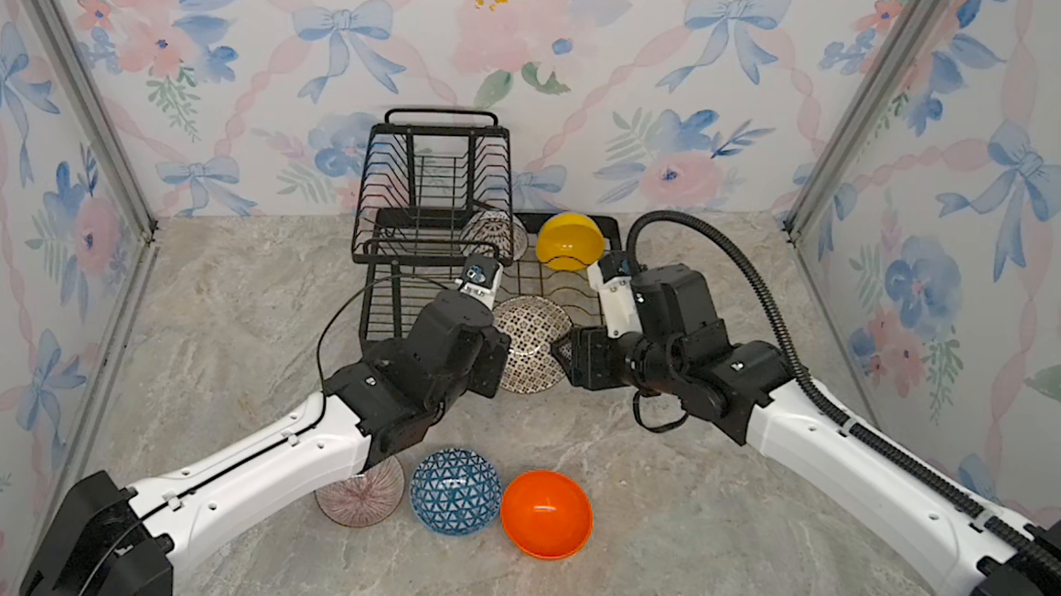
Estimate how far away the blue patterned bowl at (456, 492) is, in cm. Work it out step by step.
Edge pixels: (424, 523), (487, 460)
True size ≈ 11.5 cm
Size in pixels = √((487 − 424)² + (523 − 460)²) = 89 px
Focal length ≈ 680 px
Distance from the camera = focal length × true size ÷ size in pixels = 680 × 11.5 ÷ 89 = 87.9 cm
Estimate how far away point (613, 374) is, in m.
0.726
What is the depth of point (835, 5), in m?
0.956
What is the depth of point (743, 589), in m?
0.841
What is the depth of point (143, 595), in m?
0.405
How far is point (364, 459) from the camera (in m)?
0.559
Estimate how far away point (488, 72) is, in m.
1.043
